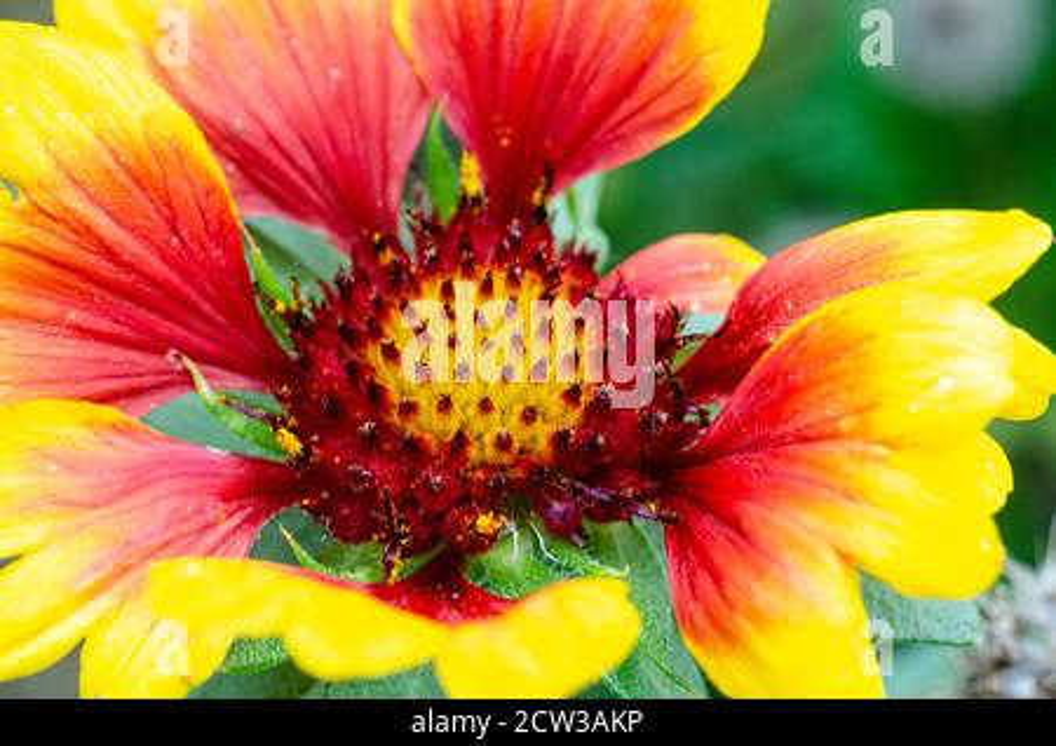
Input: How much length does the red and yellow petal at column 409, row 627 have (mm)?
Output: 25
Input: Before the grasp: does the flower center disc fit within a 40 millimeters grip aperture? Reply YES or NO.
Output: YES
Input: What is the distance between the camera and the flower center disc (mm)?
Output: 165
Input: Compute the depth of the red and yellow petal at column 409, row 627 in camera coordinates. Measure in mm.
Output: 133
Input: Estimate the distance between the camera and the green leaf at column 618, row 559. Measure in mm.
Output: 161
